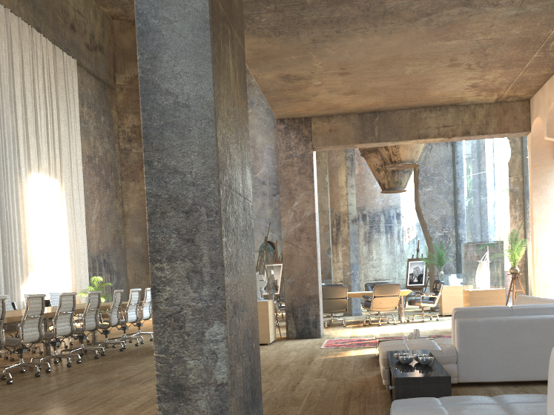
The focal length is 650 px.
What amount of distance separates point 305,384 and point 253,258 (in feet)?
7.01

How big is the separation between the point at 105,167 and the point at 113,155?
107 cm

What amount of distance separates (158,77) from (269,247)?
22.2m

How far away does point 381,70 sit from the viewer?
9.30 meters

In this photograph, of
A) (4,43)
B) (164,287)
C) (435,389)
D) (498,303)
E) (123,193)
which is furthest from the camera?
(123,193)

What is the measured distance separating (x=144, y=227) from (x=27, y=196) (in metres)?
8.25

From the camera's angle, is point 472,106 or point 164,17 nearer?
point 164,17

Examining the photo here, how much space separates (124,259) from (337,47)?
19161 mm

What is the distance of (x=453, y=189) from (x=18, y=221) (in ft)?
38.4

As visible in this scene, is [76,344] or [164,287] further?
[76,344]

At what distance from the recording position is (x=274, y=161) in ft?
86.7

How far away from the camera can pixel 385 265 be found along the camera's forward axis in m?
24.5

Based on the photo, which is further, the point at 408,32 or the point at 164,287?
the point at 408,32

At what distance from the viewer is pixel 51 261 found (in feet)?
64.0

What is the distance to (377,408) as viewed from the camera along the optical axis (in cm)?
497

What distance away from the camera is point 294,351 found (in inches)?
366

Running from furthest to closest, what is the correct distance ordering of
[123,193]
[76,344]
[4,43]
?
[123,193], [4,43], [76,344]

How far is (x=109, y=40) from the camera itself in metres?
26.5

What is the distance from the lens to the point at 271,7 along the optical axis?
23.2 feet

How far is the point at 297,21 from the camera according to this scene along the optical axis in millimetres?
7459

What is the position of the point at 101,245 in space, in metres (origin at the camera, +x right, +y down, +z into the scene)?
(-6.33, 1.40, 23.76)

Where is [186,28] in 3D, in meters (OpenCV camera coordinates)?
(-0.51, -1.00, 3.93)

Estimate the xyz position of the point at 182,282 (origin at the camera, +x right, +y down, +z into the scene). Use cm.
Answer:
(-55, 44, 378)
